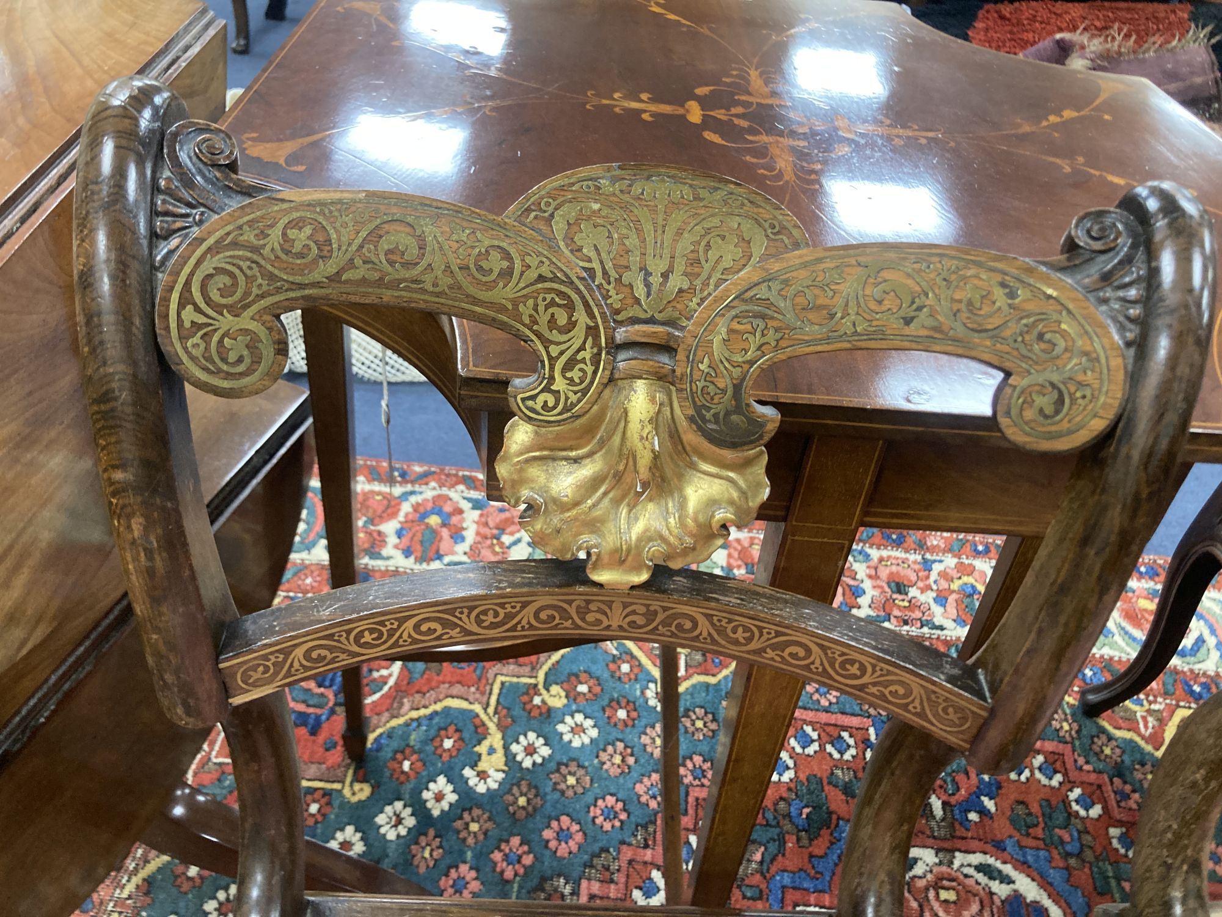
How wide does the hand have to open to take the wooden table leg @ (771, 689) (mm)? 50 mm
